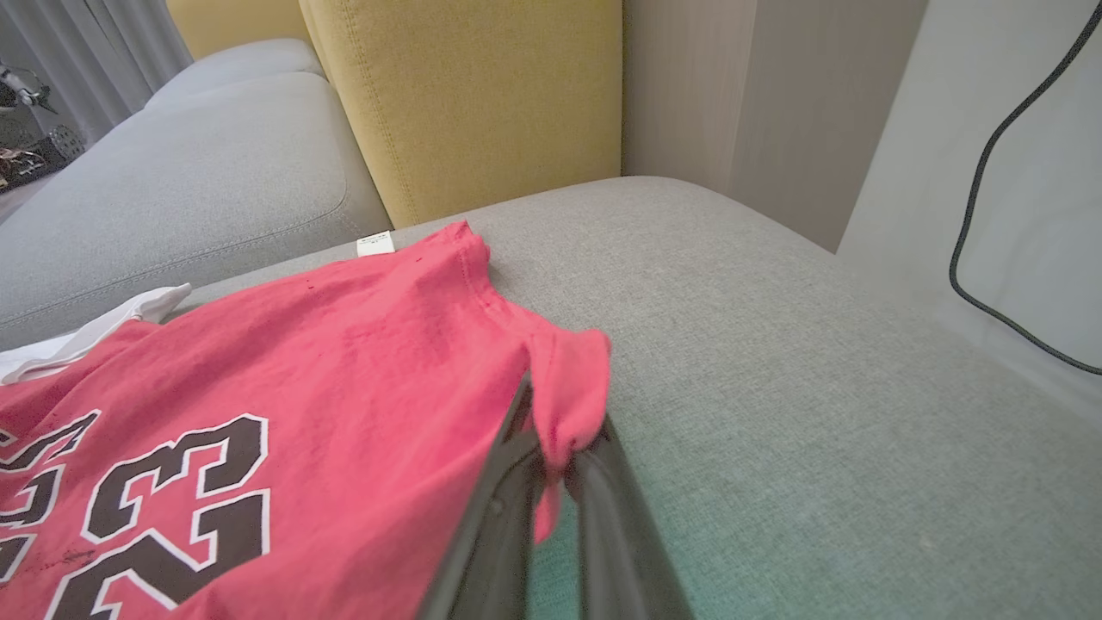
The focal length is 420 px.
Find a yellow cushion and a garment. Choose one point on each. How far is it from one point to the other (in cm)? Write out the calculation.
Yellow cushion: at (476, 80), depth ≈ 42.3 cm
Garment: at (243, 459), depth ≈ 18.3 cm
Gap in the image plane ≈ 32.2 cm
Depth gap = 42.3 − 18.3 = 24.0 cm
Total distance = √(gap in the image plane² + depth gap²) = √(32.2² + 24.0²) = 40.2 cm
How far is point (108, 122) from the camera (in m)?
2.512
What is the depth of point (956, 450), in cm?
17.6
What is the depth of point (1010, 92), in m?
0.387
